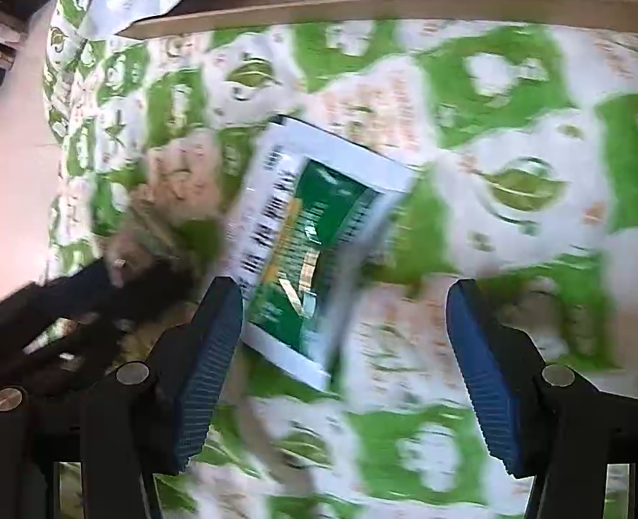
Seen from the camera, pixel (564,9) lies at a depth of 0.093 m.
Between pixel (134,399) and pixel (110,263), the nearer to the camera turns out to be pixel (134,399).
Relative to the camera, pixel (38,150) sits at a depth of 1.477 m.
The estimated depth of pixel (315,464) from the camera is 0.155 m.
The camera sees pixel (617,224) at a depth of 0.101 m.
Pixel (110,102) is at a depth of 0.230 m.
